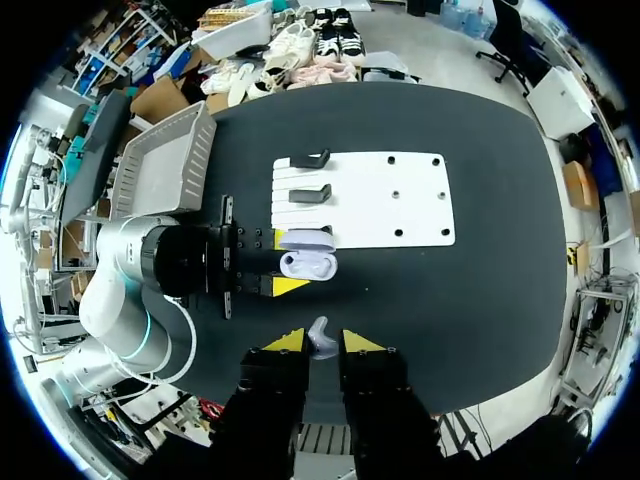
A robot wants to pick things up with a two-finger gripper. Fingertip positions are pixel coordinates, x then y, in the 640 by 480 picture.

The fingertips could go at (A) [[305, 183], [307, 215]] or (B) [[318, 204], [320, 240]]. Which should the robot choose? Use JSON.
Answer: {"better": "A", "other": "finger_hits_object"}

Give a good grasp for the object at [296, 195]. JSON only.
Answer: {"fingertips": [[311, 186], [312, 211]]}

